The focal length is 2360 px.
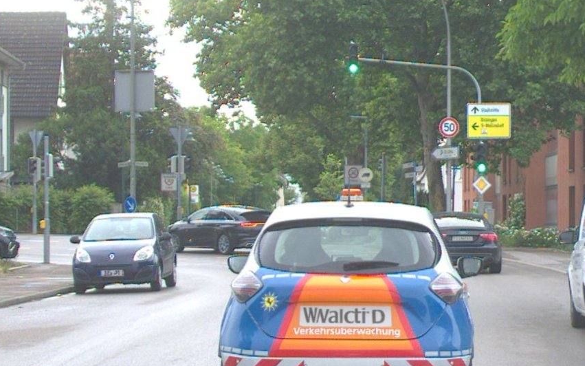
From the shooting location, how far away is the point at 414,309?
14904 mm

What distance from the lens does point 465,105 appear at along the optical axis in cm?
7656

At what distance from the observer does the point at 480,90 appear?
234 ft

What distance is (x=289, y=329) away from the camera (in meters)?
14.8

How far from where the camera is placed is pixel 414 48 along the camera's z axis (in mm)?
72500

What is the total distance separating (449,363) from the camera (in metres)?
14.9

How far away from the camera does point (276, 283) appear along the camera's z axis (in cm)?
1508

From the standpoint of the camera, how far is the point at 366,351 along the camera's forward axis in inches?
584
